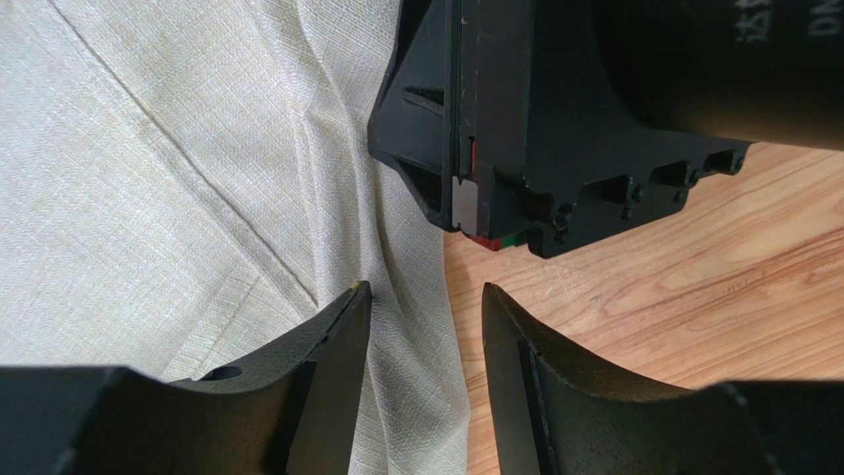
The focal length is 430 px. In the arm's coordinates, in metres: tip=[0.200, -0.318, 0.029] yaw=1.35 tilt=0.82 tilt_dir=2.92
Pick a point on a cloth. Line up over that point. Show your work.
Cloth: pixel (203, 208)
Going straight down, the gripper lands at: (426, 287)
Offset right in the image: about -0.090 m
Offset up in the image: about 0.030 m
Image right, in the arm's axes = (cos(yaw), sin(yaw)) = (cos(1.35), sin(1.35)) = (0.219, 0.976)
Image up, in the arm's axes = (-sin(yaw), cos(yaw)) = (-0.976, 0.219)
Move = offset right * image right + offset up * image up = -0.090 * (0.219, 0.976) + 0.030 * (-0.976, 0.219) = (-0.049, -0.081) m
Goal = tip + move = (0.200, -0.318) + (-0.049, -0.081) = (0.151, -0.399) m
Length of the move = sqrt((-0.049)^2 + (-0.081)^2) = 0.095 m
Lined up before moving (within 0.02 m)? 0.095 >= 0.02, so no
